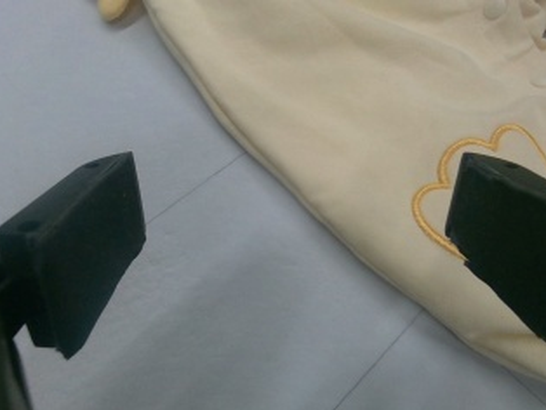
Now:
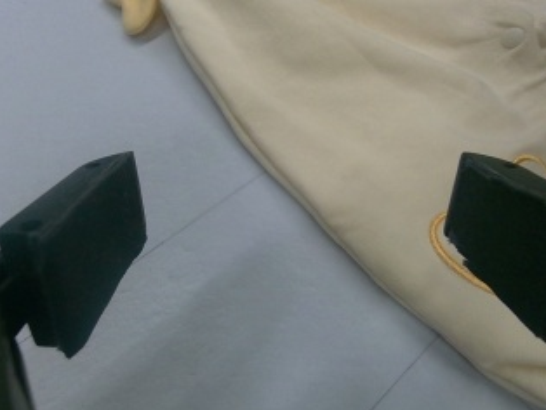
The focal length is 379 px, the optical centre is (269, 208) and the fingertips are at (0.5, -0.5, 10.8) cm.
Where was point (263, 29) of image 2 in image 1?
[240, 8]
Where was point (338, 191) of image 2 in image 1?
[318, 168]
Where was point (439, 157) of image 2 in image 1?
[420, 130]
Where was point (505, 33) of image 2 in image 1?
[486, 4]
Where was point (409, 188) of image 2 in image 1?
[390, 162]
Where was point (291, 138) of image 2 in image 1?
[270, 116]
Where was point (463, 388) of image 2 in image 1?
[449, 360]
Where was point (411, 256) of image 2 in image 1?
[393, 230]
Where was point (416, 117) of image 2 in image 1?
[397, 91]
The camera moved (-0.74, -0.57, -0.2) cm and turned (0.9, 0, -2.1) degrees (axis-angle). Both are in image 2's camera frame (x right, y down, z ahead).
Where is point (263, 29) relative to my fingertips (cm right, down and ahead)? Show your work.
Match in image 1: (240, 8)
Lens distortion: small
Without the rotation = (240, 8) rotated by (-0.9, 0, 2.1) degrees = (247, 15)
Parallax in x = 247 - 263 = -16 px
Pixels from centre = 247 - 269 = -22 px
Depth = (focal length · move right - pixels from centre · move ahead) / parallax = (379 · (-0.74) - (-22) · (-0.2)) / (-16) = (-280.46 - 4.4) / (-16) = -284.86 / (-16) = 17.8 cm
Right of the camera = (x - centre x) · depth / focal length = (263 - 269) · 17.8 / 379 = -0.3 cm
Down from the camera = (y - centre y) · depth / focal length = (29 - 208) · 17.8 / 379 = -8.4 cm
Offset = (right, down, depth) - fingertips = (-0.3, -8.4, 17.8) - (0.5, -0.5, 10.8) = (-0.8, -7.9, 7.0) cm
If I closed now, would that point be between the fingertips? no
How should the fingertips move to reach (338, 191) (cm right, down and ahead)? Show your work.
Match in image 1: (318, 168)
Lens distortion: small
Without the rotation = (318, 168) rotated by (-0.9, 0, 2.1) degrees = (319, 176)
Parallax in x = 319 - 338 = -19 px
Pixels from centre = 319 - 269 = 50 px
Depth = (focal length · move right - pixels from centre · move ahead) / parallax = (379 · (-0.74) - 50 · (-0.2)) / (-19) = (-280.46 - (-10)) / (-19) = -270.46 / (-19) = 14.2 cm
Right of the camera = (x - centre x) · depth / focal length = (338 - 269) · 14.2 / 379 = 2.6 cm
Down from the camera = (y - centre y) · depth / focal length = (191 - 208) · 14.2 / 379 = -0.6 cm
Offset = (right, down, depth) - fingertips = (2.6, -0.6, 14.2) - (0.5, -0.5, 10.8) = (2.1, -0.1, 3.4) cm
If I closed now, would that point be between the fingertips? no
